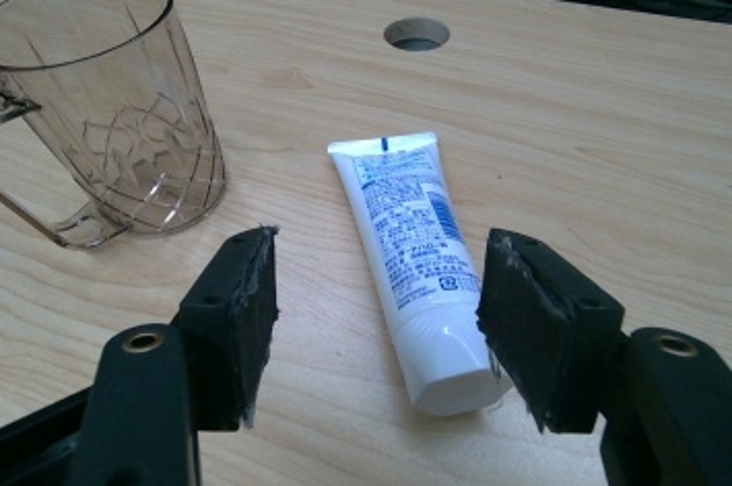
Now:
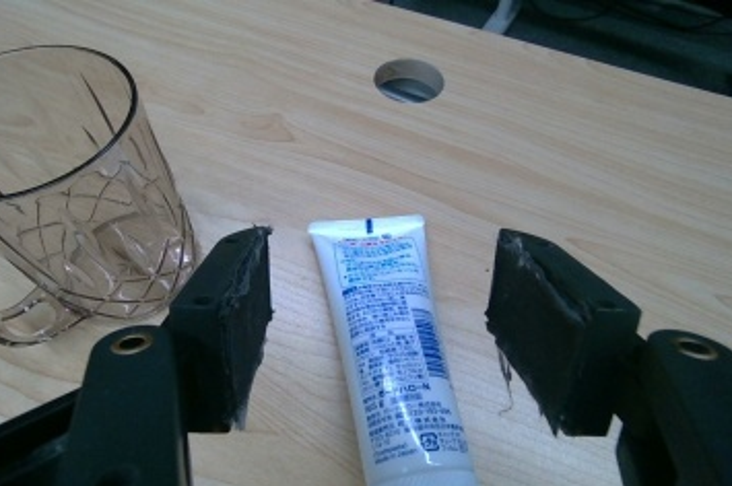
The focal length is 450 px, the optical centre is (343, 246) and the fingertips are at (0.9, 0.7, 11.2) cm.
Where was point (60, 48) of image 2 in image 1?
out of view
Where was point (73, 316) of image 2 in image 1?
[115, 227]
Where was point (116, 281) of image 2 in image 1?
[152, 204]
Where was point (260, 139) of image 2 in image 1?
[281, 88]
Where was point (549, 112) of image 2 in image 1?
[552, 49]
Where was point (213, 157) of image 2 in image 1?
[238, 105]
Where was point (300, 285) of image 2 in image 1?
[323, 198]
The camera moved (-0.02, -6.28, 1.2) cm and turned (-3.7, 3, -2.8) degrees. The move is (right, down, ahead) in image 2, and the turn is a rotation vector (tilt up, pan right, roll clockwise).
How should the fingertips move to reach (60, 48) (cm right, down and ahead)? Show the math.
In image 1: out of view, so can't triangulate
Depth ≈ 17.2 cm
Right of the camera ≈ -10.9 cm
Down from the camera ≈ -7.7 cm
From the fingertips = (right, down, depth) - fingertips = (-10.9, -7.7, 17.2) - (0.9, 0.7, 11.2) = (-11.8, -8.4, 6.0) cm
Would the fingertips close on that exact spot? no
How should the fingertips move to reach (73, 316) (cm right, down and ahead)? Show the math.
In image 1: (115, 227)
Lens distortion: small
With the camera's turn undone = (115, 227) rotated by (3.7, -3, 2.8) degrees = (85, 185)
Parallax in y = 185 - 316 = -131 px
Pixels from centre = 185 - 246 = -61 px
Depth = (focal length · move down - pixels from centre · move ahead) / parallax = (450 · (-6.28) - (-61) · 1.2) / (-131) = (-2826 - (-73.2)) / (-131) = -2752.8 / (-131) = 21.0 cm
Right of the camera = (x - centre x) · depth / focal length = (73 - 343) · 21.0 / 450 = -12.6 cm
Down from the camera = (y - centre y) · depth / focal length = (316 - 246) · 21.0 / 450 = 3.3 cm
From the fingertips = (right, down, depth) - fingertips = (-12.6, 3.3, 21.0) - (0.9, 0.7, 11.2) = (-13.5, 2.6, 9.8) cm
Would the fingertips close on that exact spot? no
